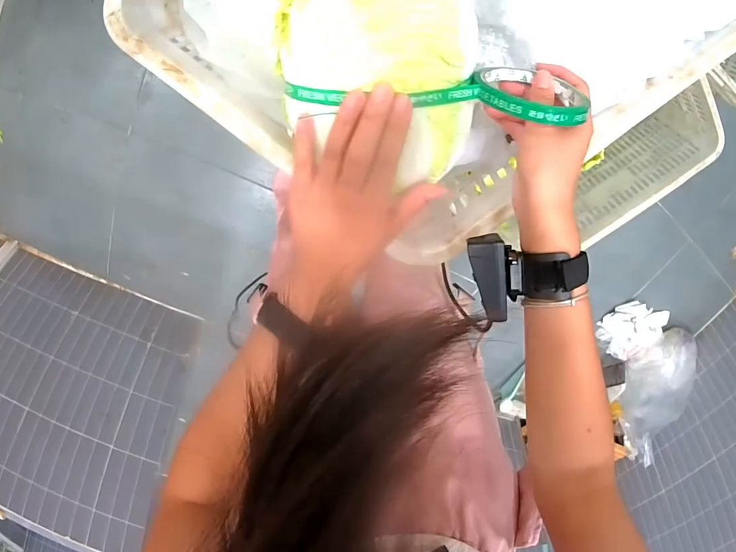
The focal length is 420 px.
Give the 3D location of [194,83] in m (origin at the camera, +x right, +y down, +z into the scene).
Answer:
(-0.144, -0.160, 0.294)

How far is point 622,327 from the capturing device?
1.456 metres

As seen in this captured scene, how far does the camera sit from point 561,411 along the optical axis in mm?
284

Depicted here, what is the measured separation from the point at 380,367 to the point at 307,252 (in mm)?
211

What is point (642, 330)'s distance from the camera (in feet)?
4.871

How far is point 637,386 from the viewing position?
1.517 meters

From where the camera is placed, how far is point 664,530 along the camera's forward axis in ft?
4.333

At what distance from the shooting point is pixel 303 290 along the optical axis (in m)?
0.352

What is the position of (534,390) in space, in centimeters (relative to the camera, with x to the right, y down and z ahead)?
(13.5, 9.2, 30.7)

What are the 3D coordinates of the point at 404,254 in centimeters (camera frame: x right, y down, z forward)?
(3.5, -2.1, 40.0)

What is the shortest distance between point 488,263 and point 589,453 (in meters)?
0.175

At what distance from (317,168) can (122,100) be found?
3.243ft

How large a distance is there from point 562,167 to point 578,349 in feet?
0.460

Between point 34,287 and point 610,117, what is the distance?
1.583 meters

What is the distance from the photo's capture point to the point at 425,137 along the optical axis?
0.279 metres

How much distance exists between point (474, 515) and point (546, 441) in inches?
5.39

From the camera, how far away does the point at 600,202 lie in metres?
0.831

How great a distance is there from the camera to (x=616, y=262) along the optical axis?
130.6 cm
